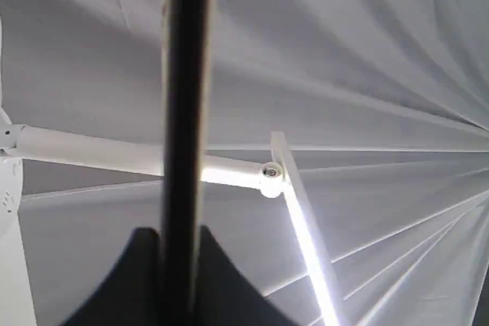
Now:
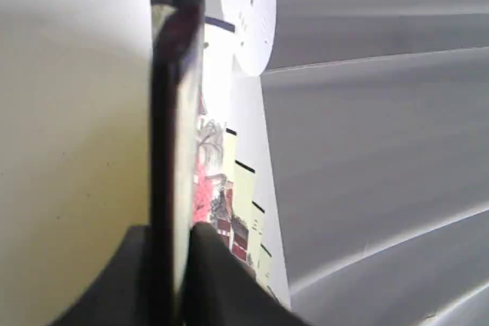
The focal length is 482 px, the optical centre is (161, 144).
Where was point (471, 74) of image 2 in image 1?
[225, 196]
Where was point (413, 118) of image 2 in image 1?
hidden
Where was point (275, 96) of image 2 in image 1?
[76, 214]
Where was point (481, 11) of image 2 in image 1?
[227, 149]
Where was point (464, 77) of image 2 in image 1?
[220, 198]
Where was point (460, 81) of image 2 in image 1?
[218, 202]
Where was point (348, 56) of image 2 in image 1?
[134, 180]
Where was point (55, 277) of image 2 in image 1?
out of view
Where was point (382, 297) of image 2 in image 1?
out of view
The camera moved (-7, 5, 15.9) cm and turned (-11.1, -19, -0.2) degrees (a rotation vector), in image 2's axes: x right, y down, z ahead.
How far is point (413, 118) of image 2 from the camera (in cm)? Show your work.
Same point in image 1: hidden, so can't triangulate
Depth ≈ 116.4 cm
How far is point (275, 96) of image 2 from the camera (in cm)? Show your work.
Same point in image 1: (76, 214)
Lens distortion: small
Corrected for the turn = (76, 214) rotated by (11.1, 19, 0.2) degrees = (238, 119)
Parallax in x = 238 − 275 = -37 px
Pixels from centre = 238 − 161 = 77 px
Depth = (focal length × move right − pixels from centre × move ahead) / parallax = (482 × (-7) − 77 × 15.9) / (-37) = (-3374 − 1224.3) / (-37) = -4598.3 / (-37) = 124.3 cm
